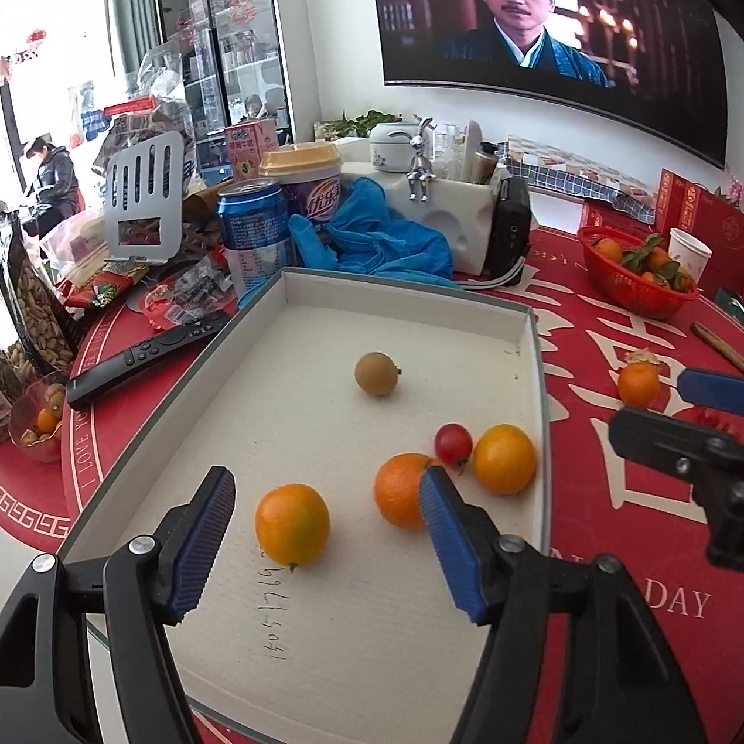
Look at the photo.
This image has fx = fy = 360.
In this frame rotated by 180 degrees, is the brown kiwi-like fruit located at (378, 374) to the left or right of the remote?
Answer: Left
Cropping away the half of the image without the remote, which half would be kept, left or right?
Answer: Left
